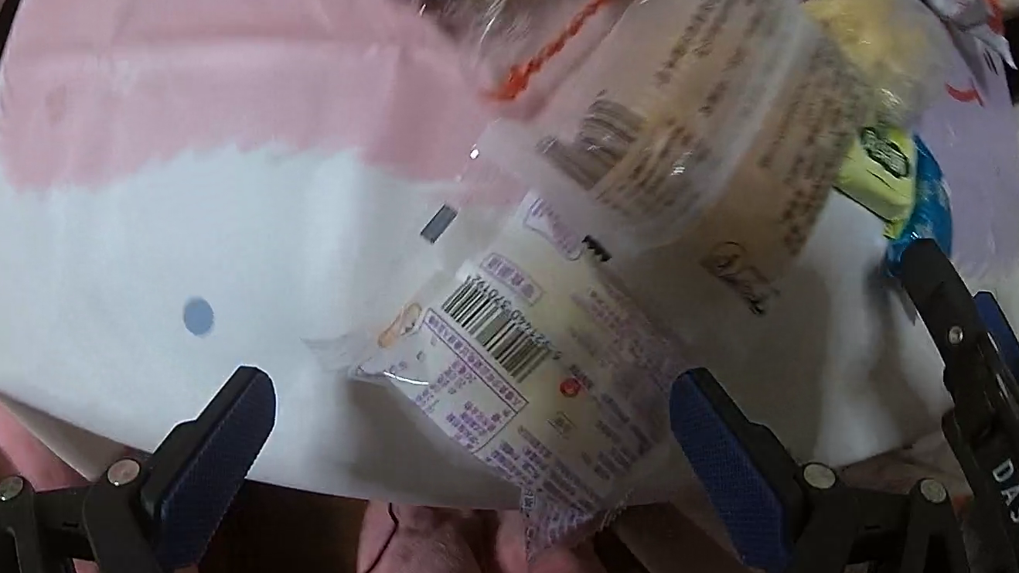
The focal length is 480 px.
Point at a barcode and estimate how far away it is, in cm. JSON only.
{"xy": [476, 305], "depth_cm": 17.2}
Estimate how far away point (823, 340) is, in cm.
17.9
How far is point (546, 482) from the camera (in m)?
0.17
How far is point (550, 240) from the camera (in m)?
0.17
